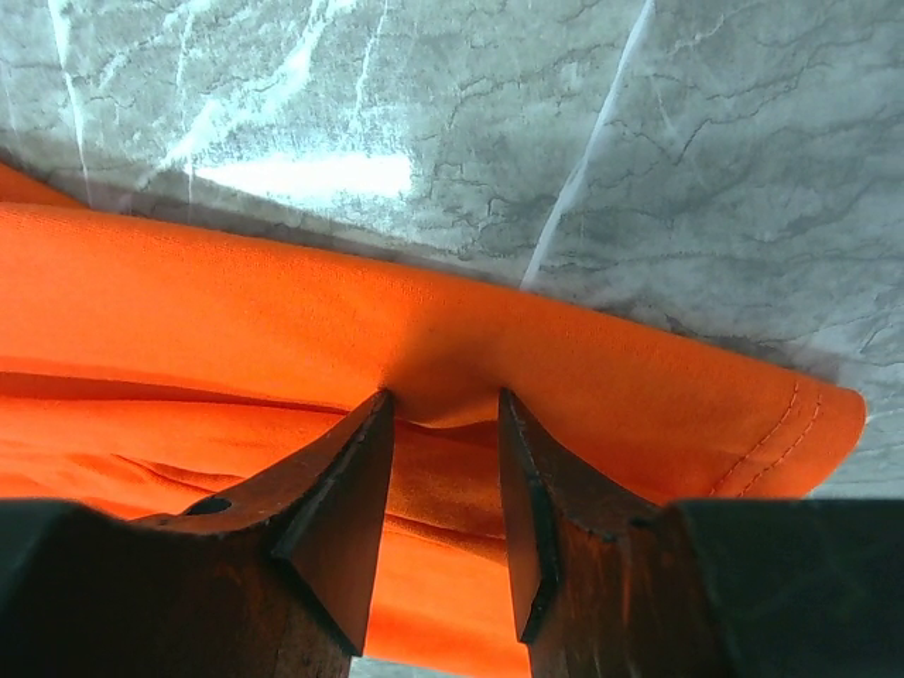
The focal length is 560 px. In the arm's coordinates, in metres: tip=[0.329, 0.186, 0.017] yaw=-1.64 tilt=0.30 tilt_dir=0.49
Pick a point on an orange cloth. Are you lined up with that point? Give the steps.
Orange cloth: pixel (174, 356)
Where the gripper would land: (443, 405)
Error right in the picture ≈ -0.071 m
Error up in the picture ≈ 0.013 m
Picture right, in the arm's axes = (cos(yaw), sin(yaw)) = (cos(-1.64), sin(-1.64)) = (-0.069, -0.998)
Picture up, in the arm's axes = (-sin(yaw), cos(yaw)) = (0.998, -0.069)
Move = error right × picture right + error up × picture up = -0.071 × (-0.069, -0.998) + 0.013 × (0.998, -0.069) = (0.018, 0.070) m
Goal = tip + move = (0.329, 0.186) + (0.018, 0.070) = (0.347, 0.256) m
Length of the move = √(0.018² + 0.070²) = 0.072 m
Lined up (within 0.02 m)? 0.072 ≥ 0.02, so no
